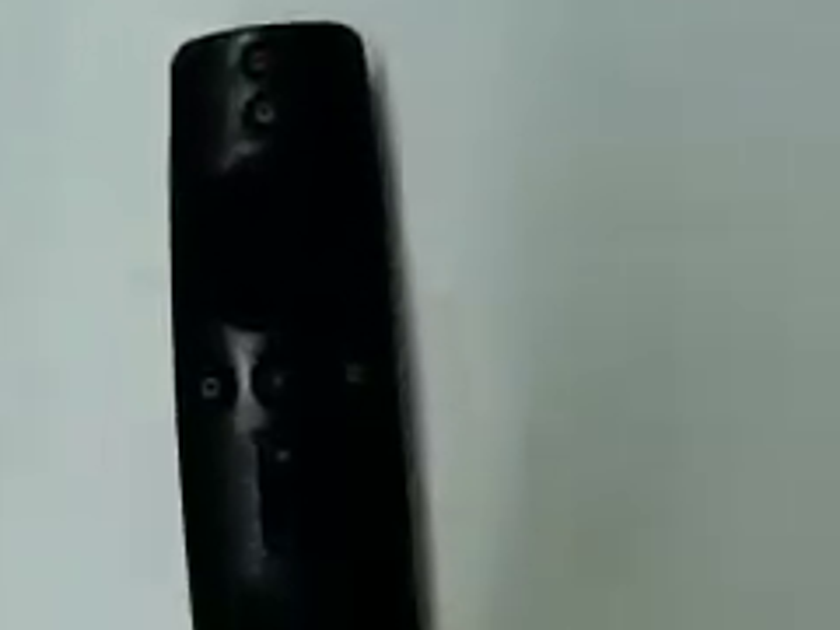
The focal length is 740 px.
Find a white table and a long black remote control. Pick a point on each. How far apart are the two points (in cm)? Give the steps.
White table: at (743, 215), depth ≈ 13.8 cm
Long black remote control: at (292, 428), depth ≈ 11.2 cm
Difference across the image ≈ 10.0 cm
Depth difference = 13.8 - 11.2 = 2.6 cm
Distance = √(difference across the image² + depth difference²) = √(10.0² + 2.6²) = 10.3 cm
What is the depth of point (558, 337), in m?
0.136
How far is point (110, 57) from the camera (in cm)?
15.4
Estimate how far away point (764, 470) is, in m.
0.128
